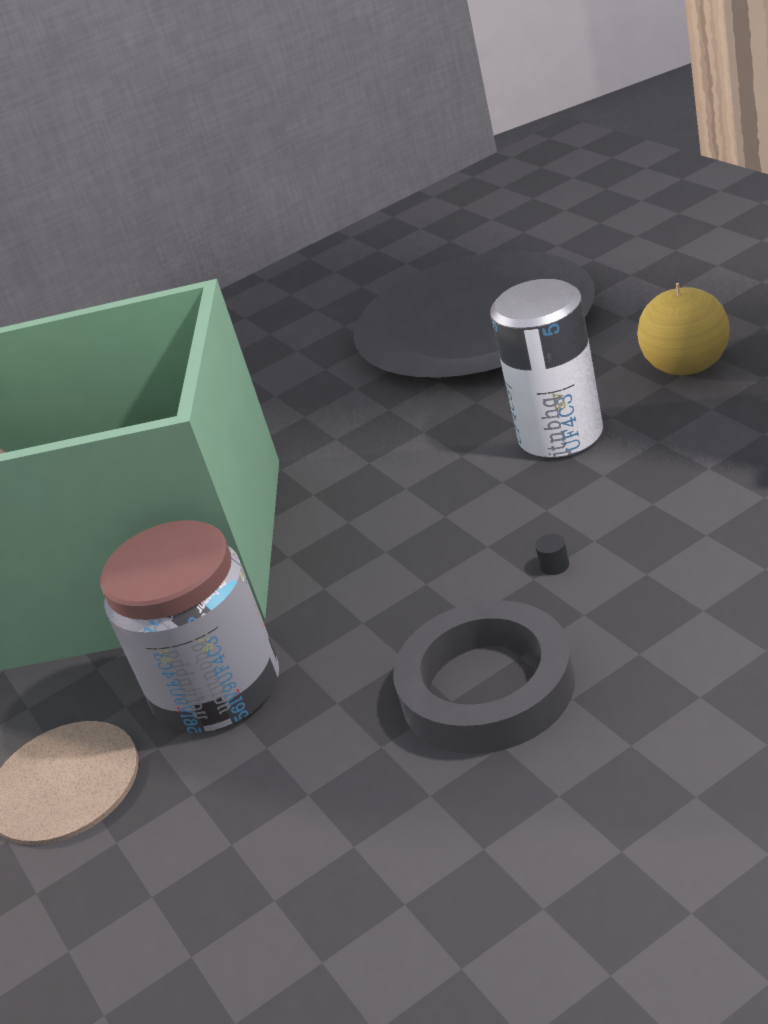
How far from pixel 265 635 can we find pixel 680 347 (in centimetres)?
39.9

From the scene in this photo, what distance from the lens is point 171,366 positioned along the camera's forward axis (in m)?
1.058

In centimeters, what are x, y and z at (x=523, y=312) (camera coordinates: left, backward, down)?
(-9.9, -97.2, -14.2)

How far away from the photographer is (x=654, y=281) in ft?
3.980

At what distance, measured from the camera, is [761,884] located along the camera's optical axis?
69.4cm

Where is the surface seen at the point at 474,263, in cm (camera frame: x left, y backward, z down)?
(-8.6, -129.4, -23.6)

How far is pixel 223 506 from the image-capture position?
906 mm

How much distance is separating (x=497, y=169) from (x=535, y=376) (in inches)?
22.71

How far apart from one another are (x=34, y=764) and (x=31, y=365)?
0.327 metres

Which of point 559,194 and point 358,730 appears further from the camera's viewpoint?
point 559,194

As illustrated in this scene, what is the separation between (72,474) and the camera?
2.906 feet

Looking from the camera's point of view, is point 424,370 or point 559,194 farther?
point 559,194

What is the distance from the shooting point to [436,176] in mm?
1716

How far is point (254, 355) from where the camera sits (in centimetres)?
128.0

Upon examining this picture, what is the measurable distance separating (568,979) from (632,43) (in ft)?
12.549

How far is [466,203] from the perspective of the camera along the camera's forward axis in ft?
4.724

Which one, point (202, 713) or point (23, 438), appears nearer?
point (202, 713)
